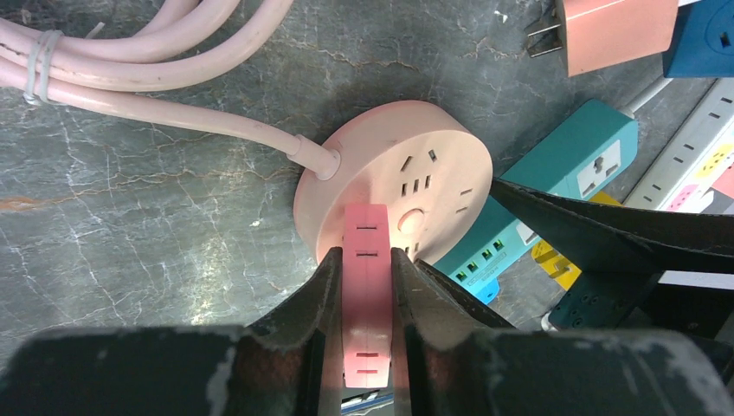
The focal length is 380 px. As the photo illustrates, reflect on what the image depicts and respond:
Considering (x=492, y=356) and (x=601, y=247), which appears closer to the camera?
(x=492, y=356)

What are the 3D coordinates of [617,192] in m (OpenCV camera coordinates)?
(0.231, -0.016, 0.351)

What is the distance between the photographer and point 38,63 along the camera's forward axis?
9.3 cm

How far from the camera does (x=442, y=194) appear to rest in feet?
0.594

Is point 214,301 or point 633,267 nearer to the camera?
point 633,267

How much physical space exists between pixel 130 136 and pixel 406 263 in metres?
0.107

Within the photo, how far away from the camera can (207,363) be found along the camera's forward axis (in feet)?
0.107

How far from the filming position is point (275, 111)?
15.1 cm

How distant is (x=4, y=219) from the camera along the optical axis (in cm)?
13.0

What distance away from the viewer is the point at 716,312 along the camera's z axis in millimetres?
152

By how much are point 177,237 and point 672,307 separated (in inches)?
8.74

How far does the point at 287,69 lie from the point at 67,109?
73 millimetres

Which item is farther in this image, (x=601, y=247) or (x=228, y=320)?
(x=228, y=320)

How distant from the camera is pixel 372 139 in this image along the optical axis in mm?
152

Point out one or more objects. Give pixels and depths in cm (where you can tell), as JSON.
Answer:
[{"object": "round socket", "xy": [394, 190], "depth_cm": 16.2}, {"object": "salmon adapter", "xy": [614, 30], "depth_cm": 16.3}, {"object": "pink cable", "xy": [176, 115]}]

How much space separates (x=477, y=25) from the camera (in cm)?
16.9

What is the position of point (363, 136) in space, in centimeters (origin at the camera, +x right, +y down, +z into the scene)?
(-0.4, -3.0, 15.4)

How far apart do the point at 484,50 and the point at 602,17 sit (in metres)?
0.049
